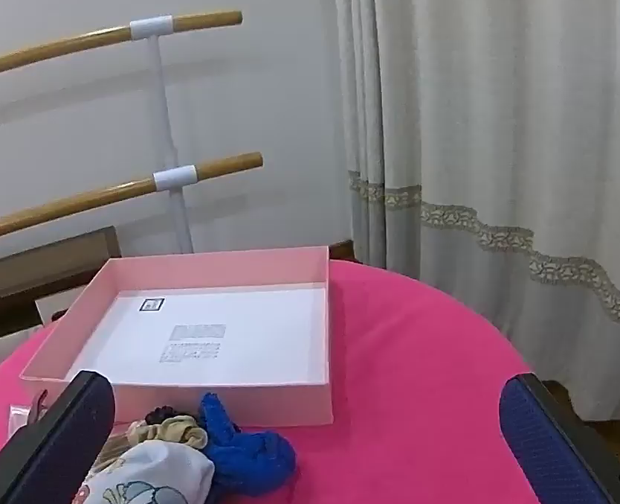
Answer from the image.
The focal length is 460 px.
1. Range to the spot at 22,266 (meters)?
Approximately 1.47 m
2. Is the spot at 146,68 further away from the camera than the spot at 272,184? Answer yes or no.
No
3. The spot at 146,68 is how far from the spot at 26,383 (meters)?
Approximately 1.50 m
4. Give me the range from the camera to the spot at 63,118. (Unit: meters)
Approximately 1.50 m
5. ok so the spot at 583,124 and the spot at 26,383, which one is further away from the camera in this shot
The spot at 583,124
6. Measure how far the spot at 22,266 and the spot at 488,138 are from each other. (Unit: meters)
Approximately 1.64 m
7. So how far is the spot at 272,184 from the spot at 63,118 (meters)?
Approximately 0.94 m
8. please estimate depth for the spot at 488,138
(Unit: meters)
Approximately 1.22 m
